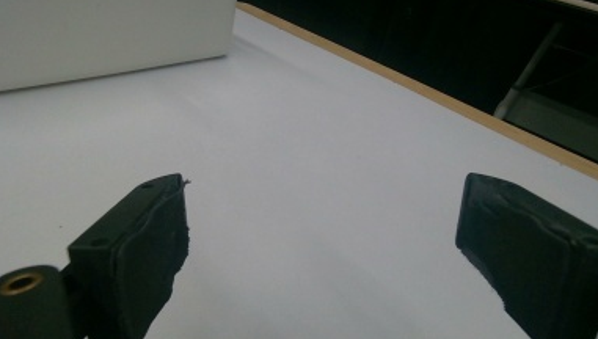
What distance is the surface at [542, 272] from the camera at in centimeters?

7.1 cm

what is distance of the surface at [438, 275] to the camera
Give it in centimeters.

20.4 cm

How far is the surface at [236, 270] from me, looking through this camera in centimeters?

17.9 cm

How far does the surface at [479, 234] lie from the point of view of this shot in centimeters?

9.1 cm

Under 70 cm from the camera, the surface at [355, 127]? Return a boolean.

true

